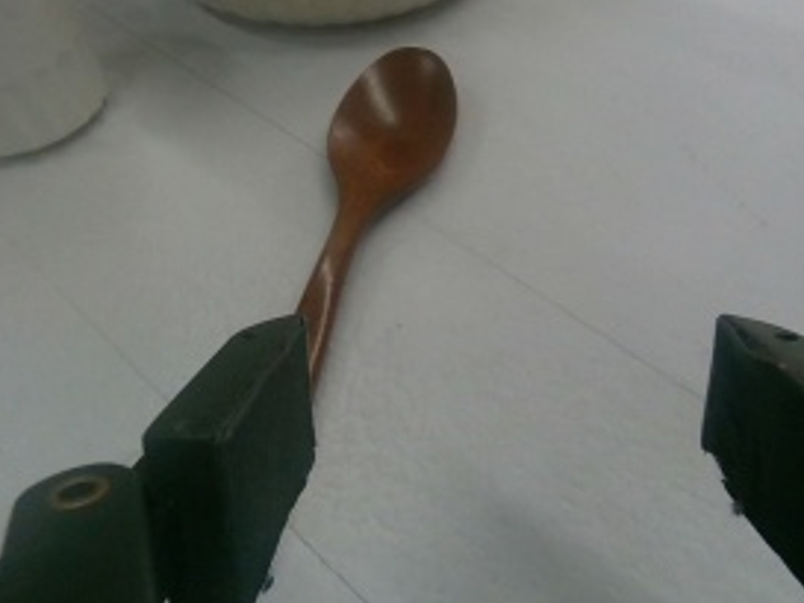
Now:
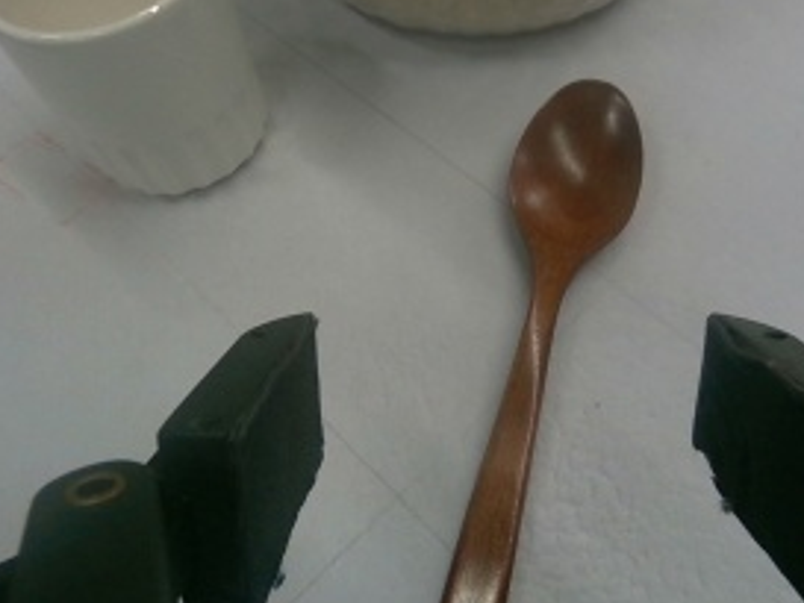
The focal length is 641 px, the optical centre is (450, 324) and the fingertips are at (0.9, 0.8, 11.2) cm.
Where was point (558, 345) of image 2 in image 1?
[360, 271]
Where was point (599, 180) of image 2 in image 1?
[410, 125]
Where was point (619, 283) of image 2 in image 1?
[433, 221]
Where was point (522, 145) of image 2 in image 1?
[342, 103]
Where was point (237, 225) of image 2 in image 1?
[63, 184]
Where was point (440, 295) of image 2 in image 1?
[253, 235]
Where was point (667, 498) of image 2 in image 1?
[462, 408]
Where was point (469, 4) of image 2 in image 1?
out of view
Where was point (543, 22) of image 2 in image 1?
[376, 10]
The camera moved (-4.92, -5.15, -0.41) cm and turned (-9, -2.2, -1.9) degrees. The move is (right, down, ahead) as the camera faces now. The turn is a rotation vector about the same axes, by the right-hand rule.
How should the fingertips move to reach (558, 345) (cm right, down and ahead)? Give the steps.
Same point in image 1: (360, 271)
Lens distortion: small
Without the rotation = (360, 271) rotated by (9, 2.2, 1.9) degrees = (387, 165)
Shift in y = 165 − 345 = -180 px
Pixels from centre = 165 − 324 = -159 px
Depth = (focal length × move down − pixels from centre × move ahead) ÷ shift = (641 × (-5.15) − (-159) × (-0.41)) ÷ (-180) = (-3301.15 − 65.19) ÷ (-180) = -3366.34 ÷ (-180) = 18.7 cm
Right of the camera = (x − centre x) × depth ÷ focal length = (558 − 450) × 18.7 ÷ 641 = 3.2 cm
Down from the camera = (y − centre y) × depth ÷ focal length = (345 − 324) × 18.7 ÷ 641 = 0.6 cm
Offset = (right, down, depth) − fingertips = (3.2, 0.6, 18.7) − (0.9, 0.8, 11.2) = (2.3, -0.2, 7.5) cm
Between the fingers? no
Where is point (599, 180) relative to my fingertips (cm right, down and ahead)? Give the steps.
Same point in image 1: (410, 125)
Lens distortion: small
Without the rotation = (410, 125) rotated by (9, 2.2, 1.9) degrees = (442, 7)
Shift in y = 7 − 180 = -173 px
Pixels from centre = 7 − 324 = -317 px
Depth = (focal length × move down − pixels from centre × move ahead) ÷ shift = (641 × (-5.15) − (-317) × (-0.41)) ÷ (-173) = (-3301.15 − 129.97) ÷ (-173) = -3431.12 ÷ (-173) = 19.8 cm
Right of the camera = (x − centre x) × depth ÷ focal length = (599 − 450) × 19.8 ÷ 641 = 4.6 cm
Down from the camera = (y − centre y) × depth ÷ focal length = (180 − 324) × 19.8 ÷ 641 = -4.4 cm
Offset = (right, down, depth) − fingertips = (4.6, -4.4, 19.8) − (0.9, 0.8, 11.2) = (3.7, -5.2, 8.6) cm
Between the fingers? no
